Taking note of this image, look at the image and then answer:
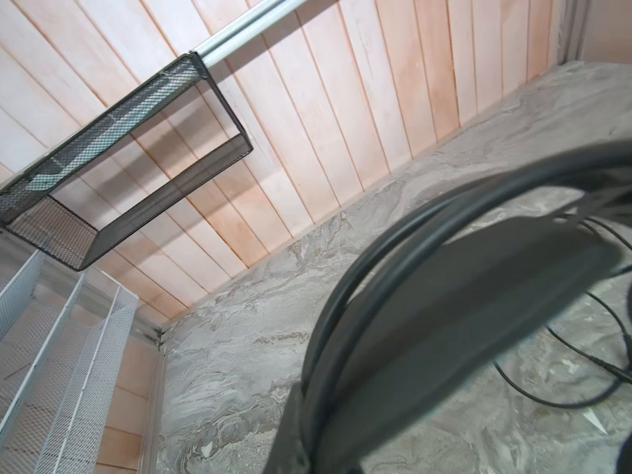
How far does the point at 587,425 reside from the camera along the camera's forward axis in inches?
10.30

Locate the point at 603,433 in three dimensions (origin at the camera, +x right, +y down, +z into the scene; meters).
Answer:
(0.275, 0.175, 0.255)

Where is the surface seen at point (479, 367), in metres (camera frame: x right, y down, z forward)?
(0.034, 0.026, 0.056)

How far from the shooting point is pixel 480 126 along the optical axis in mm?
611

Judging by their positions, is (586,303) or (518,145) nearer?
(586,303)

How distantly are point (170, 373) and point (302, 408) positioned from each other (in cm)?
60.1

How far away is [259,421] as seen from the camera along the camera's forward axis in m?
0.40

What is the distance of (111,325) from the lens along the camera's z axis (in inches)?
16.92

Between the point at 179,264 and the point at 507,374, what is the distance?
2.067 ft

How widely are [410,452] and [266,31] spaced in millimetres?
613

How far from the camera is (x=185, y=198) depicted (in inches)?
21.66

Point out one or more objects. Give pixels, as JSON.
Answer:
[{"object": "black cable", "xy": [596, 361]}]

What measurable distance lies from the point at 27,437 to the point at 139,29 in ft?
1.91

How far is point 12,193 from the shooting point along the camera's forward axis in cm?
33.0

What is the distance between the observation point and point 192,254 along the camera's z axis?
2.013ft

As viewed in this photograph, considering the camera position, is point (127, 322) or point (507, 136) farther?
point (507, 136)

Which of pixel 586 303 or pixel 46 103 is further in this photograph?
pixel 46 103

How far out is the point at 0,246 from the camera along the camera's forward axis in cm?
44.4
